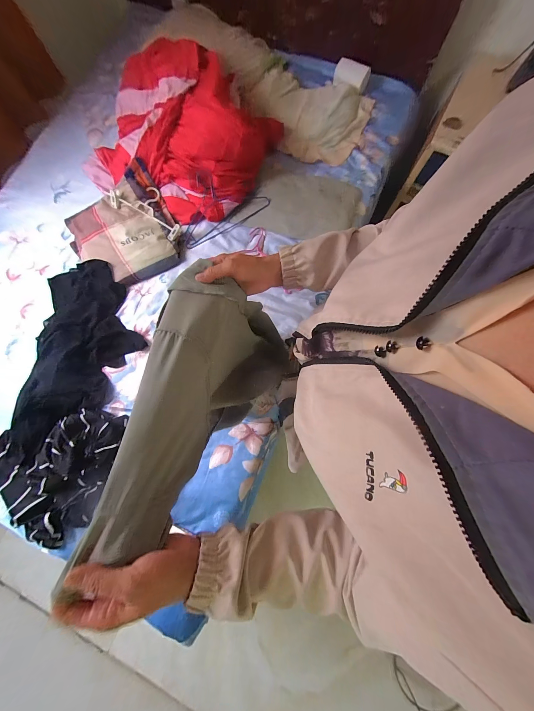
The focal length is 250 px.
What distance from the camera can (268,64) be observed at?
3.485ft

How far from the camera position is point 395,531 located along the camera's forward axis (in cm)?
19.2

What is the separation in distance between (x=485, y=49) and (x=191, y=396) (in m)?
1.803

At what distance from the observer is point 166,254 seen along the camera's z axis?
37.03 inches

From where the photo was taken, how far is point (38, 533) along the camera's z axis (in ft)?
2.521

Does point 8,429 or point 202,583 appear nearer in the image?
point 202,583

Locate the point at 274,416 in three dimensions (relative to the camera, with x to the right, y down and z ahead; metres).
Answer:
(0.026, 0.210, 0.857)

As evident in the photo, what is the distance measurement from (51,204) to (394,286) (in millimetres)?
1410

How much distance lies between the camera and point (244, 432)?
2.783 feet

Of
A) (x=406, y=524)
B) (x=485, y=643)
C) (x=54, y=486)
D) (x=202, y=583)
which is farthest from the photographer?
(x=54, y=486)

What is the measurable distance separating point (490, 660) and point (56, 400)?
109.1 centimetres

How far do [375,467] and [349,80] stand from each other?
157.9 cm

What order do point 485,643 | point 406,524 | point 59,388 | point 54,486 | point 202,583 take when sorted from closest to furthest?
point 485,643 < point 406,524 < point 202,583 < point 54,486 < point 59,388

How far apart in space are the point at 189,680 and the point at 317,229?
2.123m

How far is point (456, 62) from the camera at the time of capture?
3.490 ft

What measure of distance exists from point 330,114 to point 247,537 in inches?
59.12

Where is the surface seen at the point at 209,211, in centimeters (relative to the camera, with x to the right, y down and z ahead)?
(-22.1, -55.3, 95.5)

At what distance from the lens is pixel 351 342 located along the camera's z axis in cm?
27.1

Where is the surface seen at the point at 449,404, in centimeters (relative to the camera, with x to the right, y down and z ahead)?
(12.4, 3.3, 16.8)

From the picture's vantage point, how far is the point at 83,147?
1.104 metres

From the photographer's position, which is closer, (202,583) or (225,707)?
(202,583)

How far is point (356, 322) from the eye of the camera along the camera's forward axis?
0.244m

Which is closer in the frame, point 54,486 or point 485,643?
point 485,643
